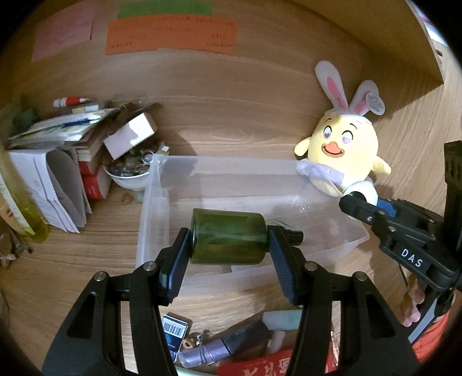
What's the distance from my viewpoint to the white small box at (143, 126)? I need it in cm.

roughly 20.8 cm

